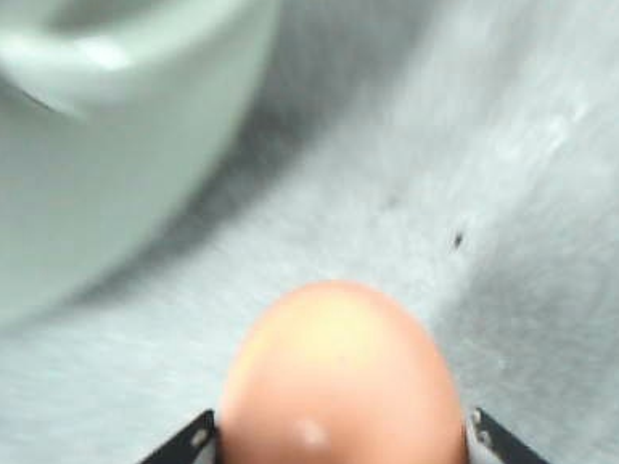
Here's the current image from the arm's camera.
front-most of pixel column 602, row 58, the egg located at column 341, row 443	The egg located at column 341, row 443.
